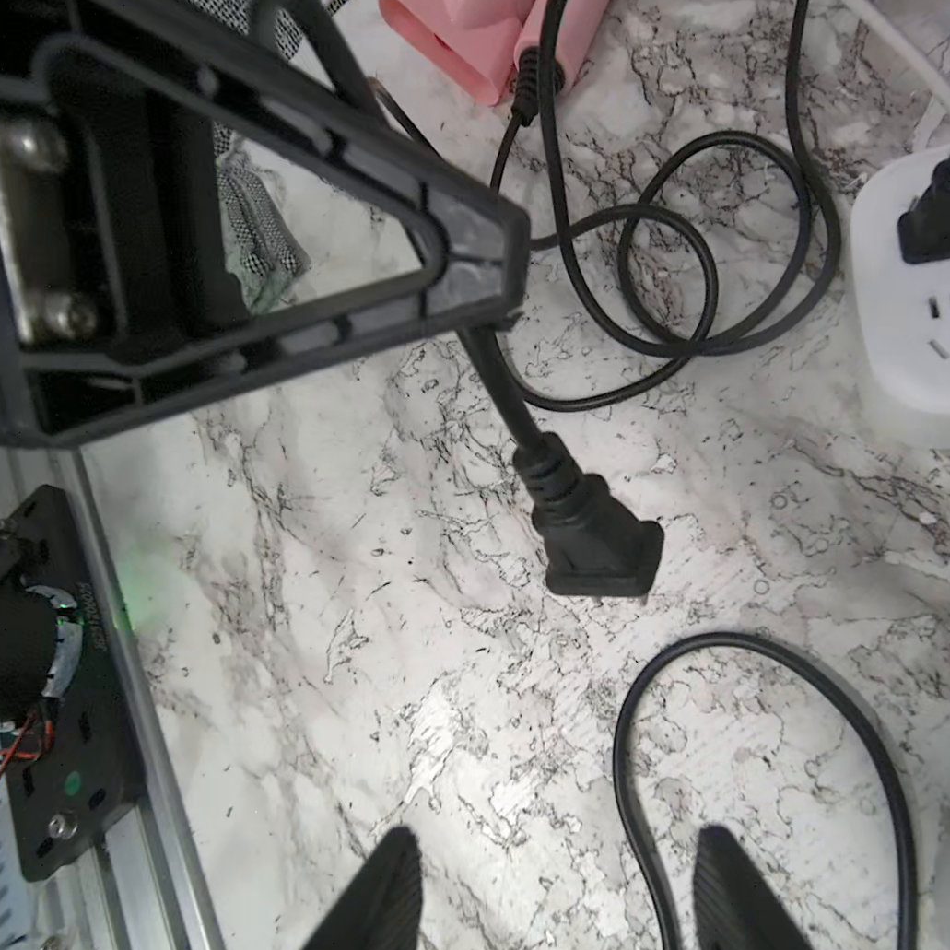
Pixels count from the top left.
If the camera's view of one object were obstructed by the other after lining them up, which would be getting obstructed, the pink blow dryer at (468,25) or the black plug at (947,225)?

the pink blow dryer

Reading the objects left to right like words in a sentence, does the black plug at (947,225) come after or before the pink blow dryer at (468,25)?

after

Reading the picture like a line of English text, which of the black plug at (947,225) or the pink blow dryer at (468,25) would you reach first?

the pink blow dryer

